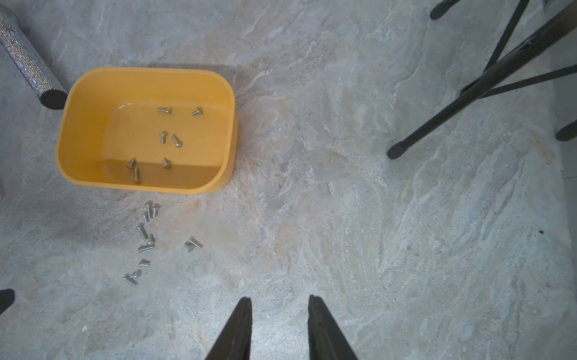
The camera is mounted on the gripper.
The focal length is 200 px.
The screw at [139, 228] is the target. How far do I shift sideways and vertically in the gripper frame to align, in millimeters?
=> left by 224; down by 104
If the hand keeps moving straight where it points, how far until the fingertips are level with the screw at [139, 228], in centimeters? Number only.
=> 19.7
